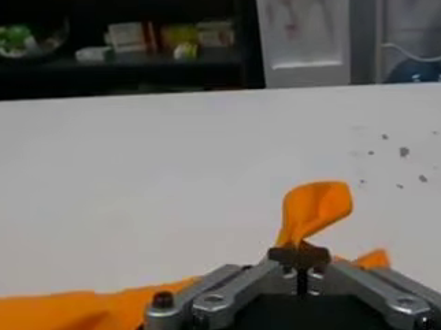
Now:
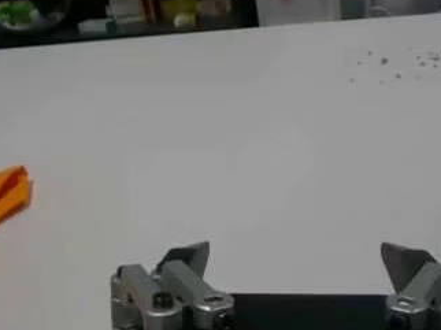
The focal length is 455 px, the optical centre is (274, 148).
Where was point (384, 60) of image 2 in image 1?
[404, 151]
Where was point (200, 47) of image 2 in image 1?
[183, 115]
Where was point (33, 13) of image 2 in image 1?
[29, 40]
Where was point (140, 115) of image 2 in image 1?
[92, 221]
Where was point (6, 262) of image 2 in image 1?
out of view
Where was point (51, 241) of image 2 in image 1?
out of view
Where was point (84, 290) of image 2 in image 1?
out of view
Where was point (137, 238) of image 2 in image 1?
out of view
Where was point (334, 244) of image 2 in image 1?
out of view
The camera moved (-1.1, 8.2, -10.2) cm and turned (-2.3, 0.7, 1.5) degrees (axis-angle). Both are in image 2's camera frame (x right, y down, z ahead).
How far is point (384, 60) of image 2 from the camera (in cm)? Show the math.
In image 1: (404, 151)
Lens distortion: small
Without the rotation = (404, 151) rotated by (2.3, -0.7, -1.5) degrees = (398, 129)
Disparity in y = 129 - 60 = 69 px
Pixels from centre = 129 - 148 = -19 px
Depth = (focal length × move down - pixels from centre × move ahead) / disparity = (455 × 8.2 - (-19) × (-10.2)) / 69 = (3731 - 193.8) / 69 = 3537.2 / 69 = 51.3 cm
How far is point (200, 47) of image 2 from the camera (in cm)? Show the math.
In image 1: (183, 115)
Lens distortion: small
Without the rotation = (183, 115) rotated by (2.3, -0.7, -1.5) degrees = (176, 99)
Disparity in y = 99 - 47 = 52 px
Pixels from centre = 99 - 148 = -49 px
Depth = (focal length × move down - pixels from centre × move ahead) / disparity = (455 × 8.2 - (-49) × (-10.2)) / 52 = (3731 - 499.8) / 52 = 3231.2 / 52 = 62.1 cm
